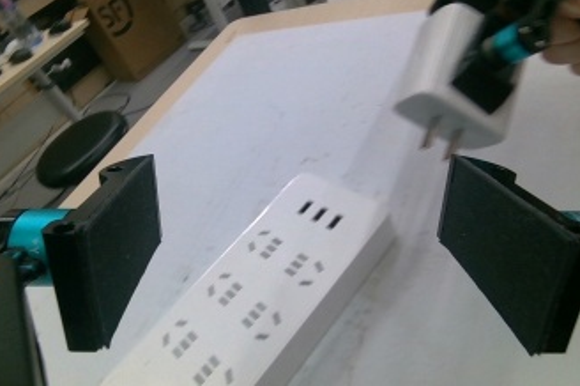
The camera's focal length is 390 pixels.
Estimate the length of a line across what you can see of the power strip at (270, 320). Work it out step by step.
Actual span: about 8.9 cm
Edge pixels: (212, 266), (308, 355)
Span in the image = sqrt((308 - 212)^2 + (355 - 266)^2) = 131 px
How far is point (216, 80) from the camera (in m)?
0.566
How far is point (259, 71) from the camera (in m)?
0.533
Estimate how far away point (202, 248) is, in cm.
33.8
